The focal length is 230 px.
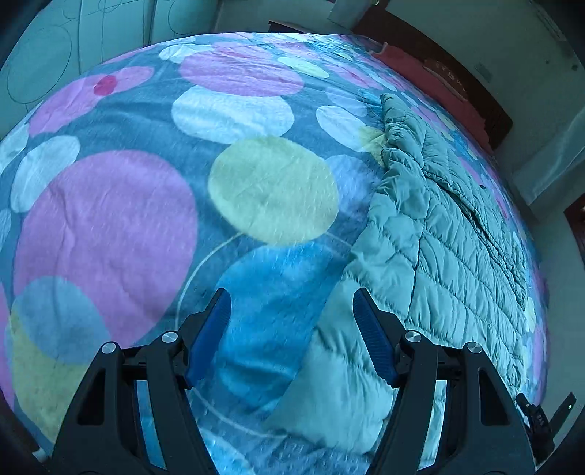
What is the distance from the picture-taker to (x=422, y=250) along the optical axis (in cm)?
17.9

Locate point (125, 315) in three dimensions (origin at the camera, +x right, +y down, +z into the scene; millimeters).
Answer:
(-90, 43, 91)

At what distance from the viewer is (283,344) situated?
118mm

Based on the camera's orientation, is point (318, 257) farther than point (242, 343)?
Yes

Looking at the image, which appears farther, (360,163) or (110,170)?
(360,163)

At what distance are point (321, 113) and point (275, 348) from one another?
0.832ft

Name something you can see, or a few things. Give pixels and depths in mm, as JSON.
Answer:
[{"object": "pale green quilted jacket", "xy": [439, 238], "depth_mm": 196}, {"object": "spotted bedspread", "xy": [110, 219], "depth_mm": 109}]

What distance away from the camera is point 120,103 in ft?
0.487

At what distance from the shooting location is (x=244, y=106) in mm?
200

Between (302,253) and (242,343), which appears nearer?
(242,343)

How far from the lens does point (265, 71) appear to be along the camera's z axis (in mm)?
260

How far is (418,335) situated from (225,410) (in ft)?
0.326

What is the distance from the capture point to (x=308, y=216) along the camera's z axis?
0.546ft

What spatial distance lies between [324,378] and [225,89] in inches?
10.81

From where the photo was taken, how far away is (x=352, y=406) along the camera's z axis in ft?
0.297

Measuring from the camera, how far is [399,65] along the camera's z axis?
93.7 centimetres

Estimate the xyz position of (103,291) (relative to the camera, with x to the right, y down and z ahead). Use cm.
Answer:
(-10.6, 3.1, 9.1)

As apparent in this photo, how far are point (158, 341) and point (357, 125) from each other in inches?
12.07
